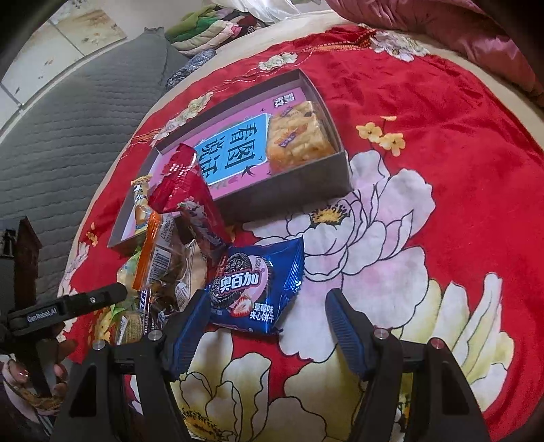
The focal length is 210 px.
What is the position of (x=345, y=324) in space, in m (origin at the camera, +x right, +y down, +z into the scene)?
(0.033, 0.038, 0.082)

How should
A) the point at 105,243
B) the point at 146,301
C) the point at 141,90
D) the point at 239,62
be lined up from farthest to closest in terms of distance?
the point at 141,90, the point at 239,62, the point at 105,243, the point at 146,301

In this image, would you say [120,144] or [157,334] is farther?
[120,144]

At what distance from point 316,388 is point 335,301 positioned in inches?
1.95

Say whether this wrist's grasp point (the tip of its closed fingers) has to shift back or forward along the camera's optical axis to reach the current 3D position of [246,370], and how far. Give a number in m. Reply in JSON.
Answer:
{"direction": "back", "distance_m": 0.020}

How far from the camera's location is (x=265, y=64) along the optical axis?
346 mm

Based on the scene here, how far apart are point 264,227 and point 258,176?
55mm

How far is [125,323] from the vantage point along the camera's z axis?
5.67 inches

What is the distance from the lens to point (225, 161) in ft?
0.744

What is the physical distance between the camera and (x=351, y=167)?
15.1cm

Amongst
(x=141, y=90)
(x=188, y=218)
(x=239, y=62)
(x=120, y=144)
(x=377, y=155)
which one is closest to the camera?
(x=188, y=218)

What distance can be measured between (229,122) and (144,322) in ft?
0.960

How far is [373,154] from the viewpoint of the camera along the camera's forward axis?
144mm

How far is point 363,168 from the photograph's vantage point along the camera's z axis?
0.472 feet

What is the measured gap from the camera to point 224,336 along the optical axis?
12.9 cm

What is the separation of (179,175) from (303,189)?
8.5 centimetres

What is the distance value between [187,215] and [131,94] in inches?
46.99

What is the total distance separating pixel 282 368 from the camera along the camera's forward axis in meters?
0.102

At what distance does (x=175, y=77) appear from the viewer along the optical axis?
87.0cm

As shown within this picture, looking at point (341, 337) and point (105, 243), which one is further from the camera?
point (105, 243)

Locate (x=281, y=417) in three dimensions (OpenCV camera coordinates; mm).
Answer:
(6, 102, 86)

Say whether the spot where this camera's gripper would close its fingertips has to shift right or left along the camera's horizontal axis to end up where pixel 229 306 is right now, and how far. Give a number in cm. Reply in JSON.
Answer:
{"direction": "left", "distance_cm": 2.6}

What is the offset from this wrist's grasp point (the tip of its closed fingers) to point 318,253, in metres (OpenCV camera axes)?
(0.030, -0.027, 0.001)

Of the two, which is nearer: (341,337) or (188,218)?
(341,337)

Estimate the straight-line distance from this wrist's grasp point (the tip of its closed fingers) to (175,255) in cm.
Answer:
7.4

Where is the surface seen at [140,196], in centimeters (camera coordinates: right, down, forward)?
(-17.6, -5.7, 24.2)

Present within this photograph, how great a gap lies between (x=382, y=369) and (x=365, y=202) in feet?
0.354
